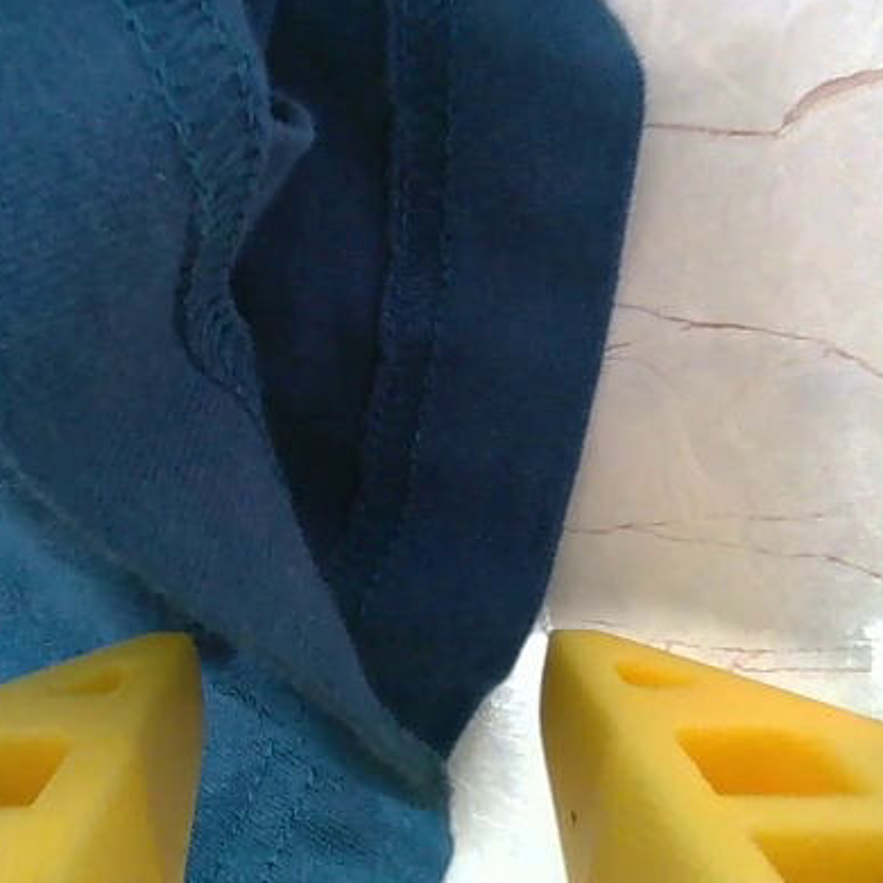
L/R offset to the stitched hem at pixel x=399, y=245 from the tips in cm?

right: 0.3 cm

How big a vertical shift, in the end effector's frame, aims the gripper at the stitched hem at pixel x=399, y=245 in cm?

up: 3.9 cm

how far is the stitched hem at pixel x=399, y=245 in front of gripper along the direction its pointing
Answer in cm.

2.4 cm

